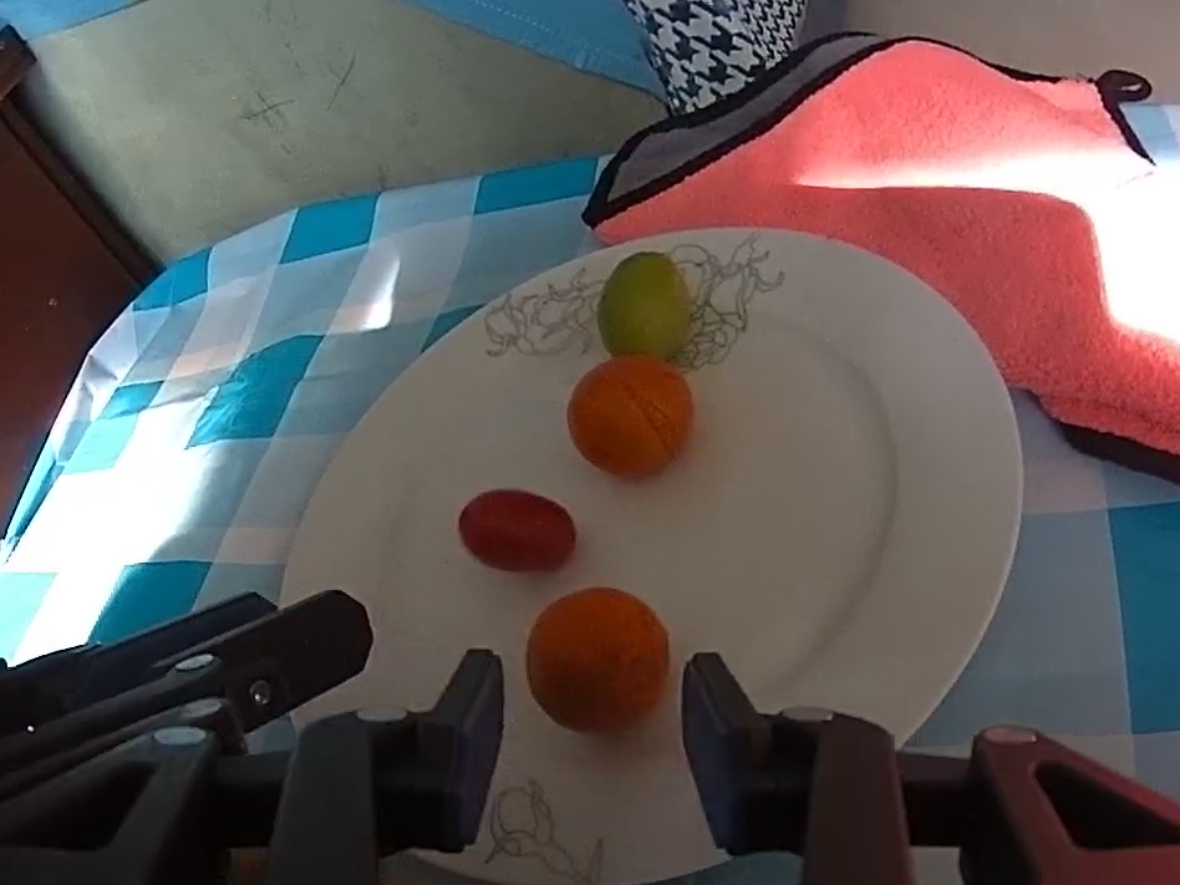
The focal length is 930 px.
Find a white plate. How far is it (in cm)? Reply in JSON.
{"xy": [828, 538], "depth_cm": 21.5}
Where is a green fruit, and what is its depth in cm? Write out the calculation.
Pixel: (647, 306)
Edges: (599, 305), (692, 305)
Size in the image = 692 − 599 = 93 px
Actual size ≈ 2.7 cm
Depth = focal length × actual size ÷ size in the image = 930 × 2.7 ÷ 93 = 27.0 cm
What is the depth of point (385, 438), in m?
0.296
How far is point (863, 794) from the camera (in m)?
0.079
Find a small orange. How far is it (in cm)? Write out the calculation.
Pixel: (634, 402)
Edges: (603, 469), (658, 359)
Size in the image = √((658 − 603)² + (469 − 359)²) = 123 px
Actual size ≈ 3.2 cm
Depth = focal length × actual size ÷ size in the image = 930 × 3.2 ÷ 123 = 24.2 cm
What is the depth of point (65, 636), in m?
0.327
